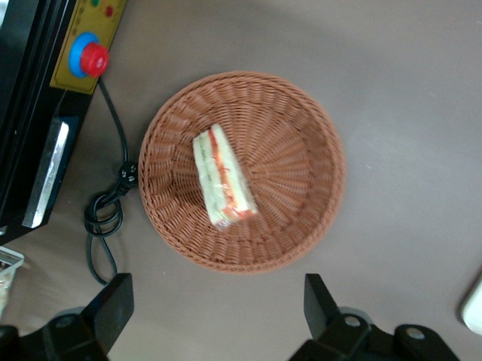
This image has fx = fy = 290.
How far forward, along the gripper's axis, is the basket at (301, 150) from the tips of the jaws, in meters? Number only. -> 0.29
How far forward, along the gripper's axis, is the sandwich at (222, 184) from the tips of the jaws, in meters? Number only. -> 0.21
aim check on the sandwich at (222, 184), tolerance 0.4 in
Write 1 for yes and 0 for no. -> 0
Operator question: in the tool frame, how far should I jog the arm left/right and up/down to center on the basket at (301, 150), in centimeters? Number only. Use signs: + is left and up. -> -10, 6
